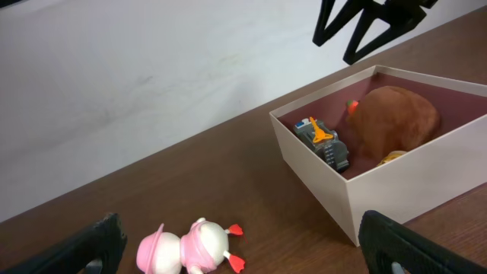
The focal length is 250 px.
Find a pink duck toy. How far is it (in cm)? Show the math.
Pixel: (196, 251)
Endpoints: (138, 247), (228, 245)
Span in the image = √((228 - 138)² + (247 - 245)²) = 90 px
True span ≈ 10.3 cm
Distance = focal length · true span / span in the image = 250 · 10.3 / 90 = 28.6 cm
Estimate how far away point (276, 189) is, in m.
0.37
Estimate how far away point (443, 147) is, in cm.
22.0
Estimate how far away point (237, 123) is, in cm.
61.0
